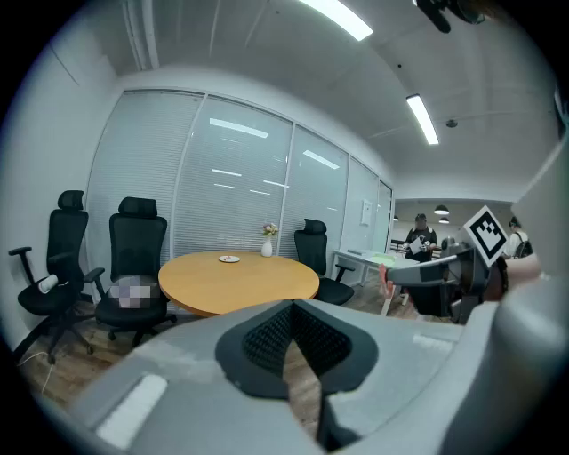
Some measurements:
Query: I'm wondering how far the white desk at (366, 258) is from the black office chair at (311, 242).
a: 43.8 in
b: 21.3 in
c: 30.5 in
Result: c
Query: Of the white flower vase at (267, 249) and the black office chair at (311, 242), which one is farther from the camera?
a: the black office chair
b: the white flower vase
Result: a
